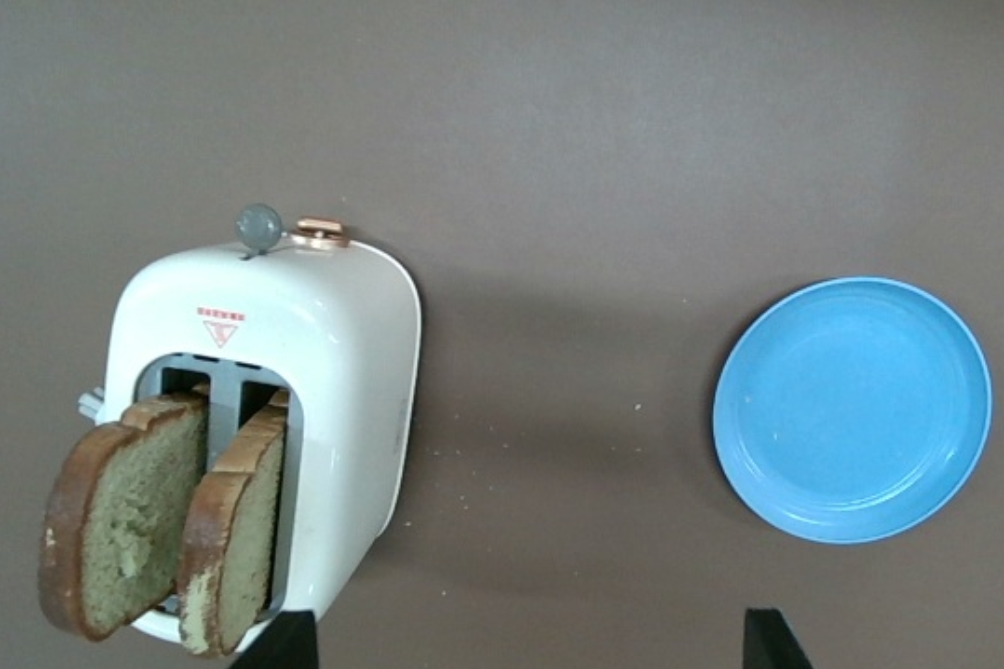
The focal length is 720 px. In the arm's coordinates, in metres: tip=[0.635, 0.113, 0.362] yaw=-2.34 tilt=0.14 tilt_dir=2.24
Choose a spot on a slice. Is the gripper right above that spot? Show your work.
Slice: at (123, 487)
Where the gripper would land: (574, 320)
Offset right in the image ≈ -0.202 m
Offset up in the image ≈ -0.034 m
Image right, in the arm's axes = (cos(yaw), sin(yaw)) = (cos(-2.34), sin(-2.34)) = (-0.696, -0.718)
Image up, in the arm's axes = (-sin(yaw), cos(yaw)) = (0.718, -0.696)
Move = offset right × image right + offset up × image up = -0.202 × (-0.696, -0.718) + (-0.034) × (0.718, -0.696) = (0.116, 0.169) m
Target = tip + move = (0.635, 0.113) + (0.116, 0.169) = (0.751, 0.282) m
Distance to move = √(0.116² + 0.169²) = 0.205 m
Lined up (within 0.02 m)? 0.205 ≥ 0.02, so no
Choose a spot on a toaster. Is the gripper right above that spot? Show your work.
Toaster: at (302, 310)
Where the gripper would land: (574, 320)
Offset right in the image ≈ -0.132 m
Offset up in the image ≈ 0.038 m
Image right, in the arm's axes = (cos(yaw), sin(yaw)) = (cos(-2.34), sin(-2.34)) = (-0.696, -0.718)
Image up, in the arm's axes = (-sin(yaw), cos(yaw)) = (0.718, -0.696)
Move = offset right × image right + offset up × image up = -0.132 × (-0.696, -0.718) + 0.038 × (0.718, -0.696) = (0.119, 0.068) m
Target = tip + move = (0.635, 0.113) + (0.119, 0.068) = (0.754, 0.181) m
Distance to move = √(0.119² + 0.068²) = 0.137 m
Lined up (within 0.02 m)? 0.137 ≥ 0.02, so no
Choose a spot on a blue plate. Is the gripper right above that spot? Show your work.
Blue plate: at (854, 397)
Where the gripper would land: (574, 320)
Offset right in the image ≈ 0.204 m
Offset up in the image ≈ -0.061 m
Image right, in the arm's axes = (cos(yaw), sin(yaw)) = (cos(-2.34), sin(-2.34)) = (-0.696, -0.718)
Image up, in the arm's axes = (-sin(yaw), cos(yaw)) = (0.718, -0.696)
Move = offset right × image right + offset up × image up = 0.204 × (-0.696, -0.718) + (-0.061) × (0.718, -0.696) = (-0.186, -0.104) m
Target = tip + move = (0.635, 0.113) + (-0.186, -0.104) = (0.449, 0.009) m
Distance to move = √((-0.186)² + (-0.104)²) = 0.213 m
Lined up (within 0.02 m)? 0.213 ≥ 0.02, so no
